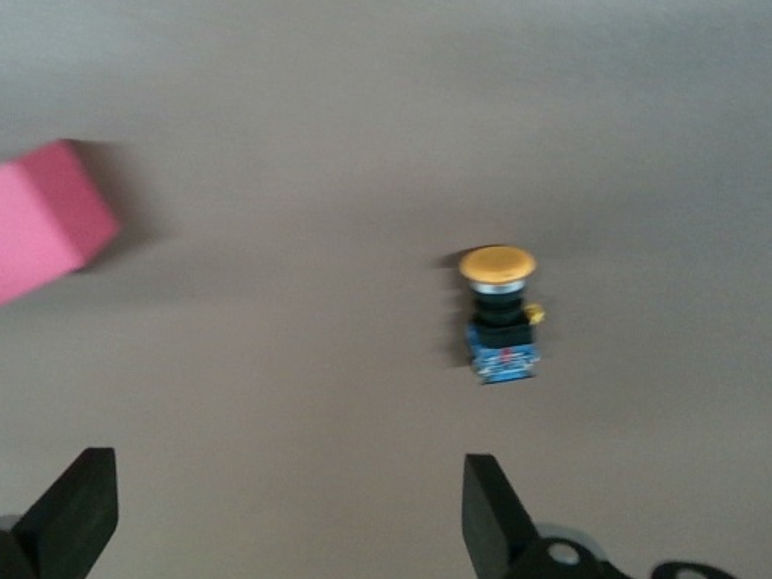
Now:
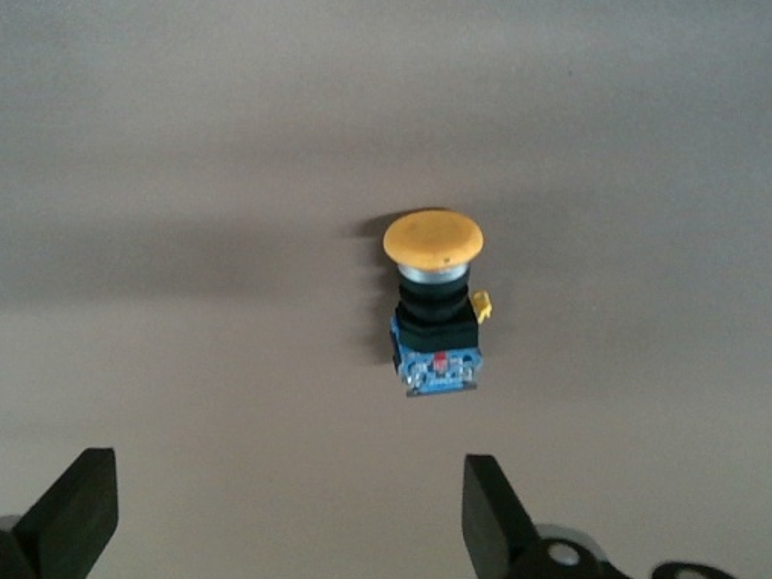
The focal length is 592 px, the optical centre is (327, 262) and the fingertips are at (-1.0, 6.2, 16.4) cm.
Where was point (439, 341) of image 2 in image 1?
[504, 339]
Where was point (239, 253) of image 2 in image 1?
[356, 282]
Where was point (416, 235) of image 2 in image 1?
[485, 261]
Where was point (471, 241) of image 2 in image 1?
[526, 263]
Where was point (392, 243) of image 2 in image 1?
[467, 267]
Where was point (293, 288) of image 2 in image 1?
[394, 307]
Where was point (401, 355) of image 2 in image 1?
[475, 353]
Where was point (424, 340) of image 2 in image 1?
[493, 338]
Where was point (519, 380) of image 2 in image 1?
[566, 376]
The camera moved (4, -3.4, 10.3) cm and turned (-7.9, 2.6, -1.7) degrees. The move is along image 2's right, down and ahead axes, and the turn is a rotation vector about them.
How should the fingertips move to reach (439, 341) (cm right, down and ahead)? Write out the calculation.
In image 1: (504, 339)
Lens distortion: small
With the camera's turn undone = (504, 339) rotated by (7.9, -2.6, 1.7) degrees = (473, 261)
Shift in y = 261 - 341 = -80 px
Pixels from centre = 261 - 262 = -1 px
Depth = (focal length × move down - pixels from centre × move ahead) / shift = (592 × (-3.4) - (-1) × 10.3) / (-80) = (-2012.8 - (-10.3)) / (-80) = -2002.5 / (-80) = 25.0 cm
Right of the camera = (x - centre x) × depth / focal length = (439 - 327) × 25.0 / 592 = 4.7 cm
Down from the camera = (y - centre y) × depth / focal length = (341 - 262) × 25.0 / 592 = 3.3 cm
Offset = (right, down, depth) - fingertips = (4.7, 3.3, 25.0) - (-1.0, 6.2, 16.4) = (5.7, -2.9, 8.6) cm
Would the fingertips close on that exact spot? no
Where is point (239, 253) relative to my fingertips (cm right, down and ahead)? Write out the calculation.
In image 1: (356, 282)
Lens distortion: small
With the camera's turn undone = (356, 282) rotated by (7.9, -2.6, 1.7) degrees = (330, 201)
Shift in x = 330 - 239 = 91 px
Pixels from centre = 330 - 327 = 3 px
Depth = (focal length × move right - pixels from centre × move ahead) / shift = (592 × 4 - 3 × 10.3) / 91 = (2368 - 30.9) / 91 = 2337.1 / 91 = 25.7 cm
Right of the camera = (x - centre x) × depth / focal length = (239 - 327) × 25.7 / 592 = -3.8 cm
Down from the camera = (y - centre y) × depth / focal length = (253 - 262) × 25.7 / 592 = -0.4 cm
Offset = (right, down, depth) - fingertips = (-3.8, -0.4, 25.7) - (-1.0, 6.2, 16.4) = (-2.8, -6.6, 9.3) cm
Would the fingertips close on that exact spot? no
